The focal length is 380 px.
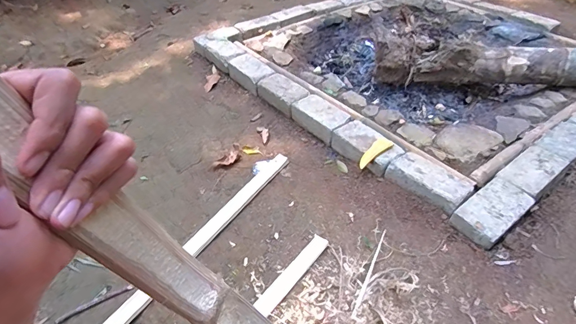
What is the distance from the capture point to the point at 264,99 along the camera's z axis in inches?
57.49

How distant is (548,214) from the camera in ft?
3.23

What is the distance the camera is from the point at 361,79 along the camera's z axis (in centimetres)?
170.3

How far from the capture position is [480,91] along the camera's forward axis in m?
1.55

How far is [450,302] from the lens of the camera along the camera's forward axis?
79.7cm

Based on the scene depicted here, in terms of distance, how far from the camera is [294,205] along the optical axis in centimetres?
105.5

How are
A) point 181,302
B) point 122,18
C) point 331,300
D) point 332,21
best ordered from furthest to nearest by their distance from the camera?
point 122,18, point 332,21, point 331,300, point 181,302

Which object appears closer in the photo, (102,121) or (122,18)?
(102,121)

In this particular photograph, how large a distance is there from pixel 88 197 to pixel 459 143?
1134mm

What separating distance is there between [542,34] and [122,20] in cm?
221.3

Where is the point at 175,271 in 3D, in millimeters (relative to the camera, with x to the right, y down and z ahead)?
(-79, 76, 268)

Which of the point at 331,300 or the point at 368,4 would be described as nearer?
the point at 331,300

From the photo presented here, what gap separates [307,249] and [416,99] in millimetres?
894

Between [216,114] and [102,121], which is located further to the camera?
[216,114]

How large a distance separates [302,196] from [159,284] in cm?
83.3

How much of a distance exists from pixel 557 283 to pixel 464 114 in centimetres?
76.4

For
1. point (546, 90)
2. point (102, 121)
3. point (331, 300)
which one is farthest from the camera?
point (546, 90)

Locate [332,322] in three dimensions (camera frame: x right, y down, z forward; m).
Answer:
(0.088, 0.318, 0.759)

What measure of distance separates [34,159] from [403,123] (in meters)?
1.19

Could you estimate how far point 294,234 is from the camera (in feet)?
3.19

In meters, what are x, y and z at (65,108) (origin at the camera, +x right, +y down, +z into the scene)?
(-0.100, -0.024, 0.172)

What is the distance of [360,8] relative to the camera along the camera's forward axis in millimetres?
2019

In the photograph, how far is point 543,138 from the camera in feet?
3.78
